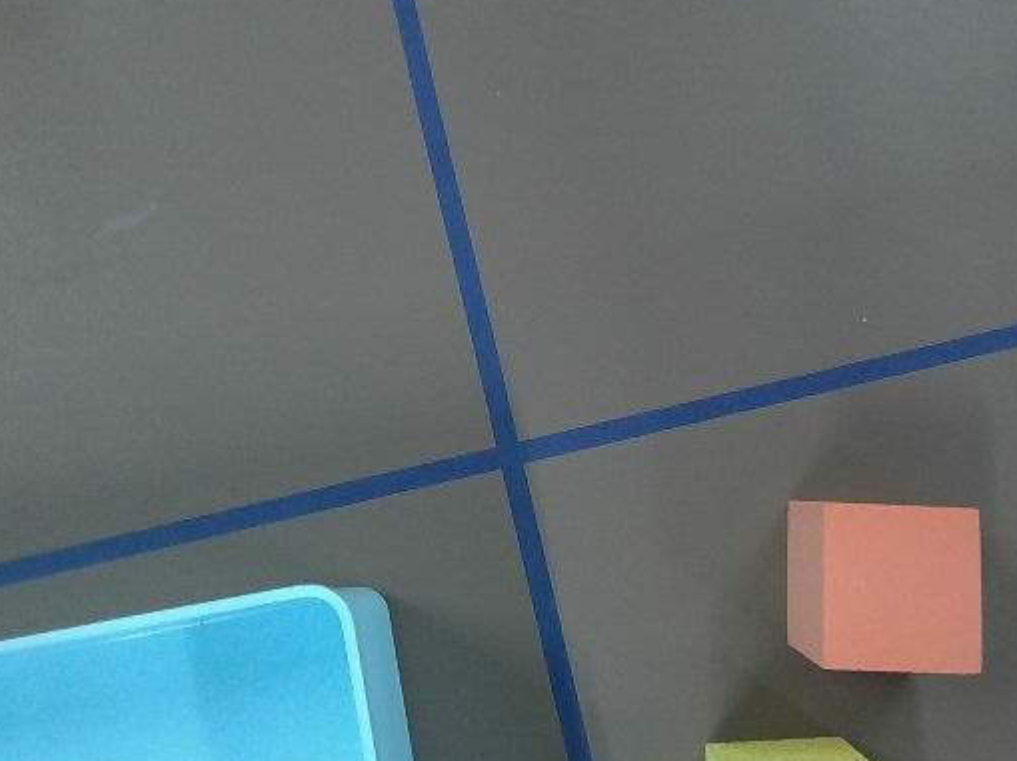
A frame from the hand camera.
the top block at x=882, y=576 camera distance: 343 millimeters.
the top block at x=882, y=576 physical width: 78 millimeters.
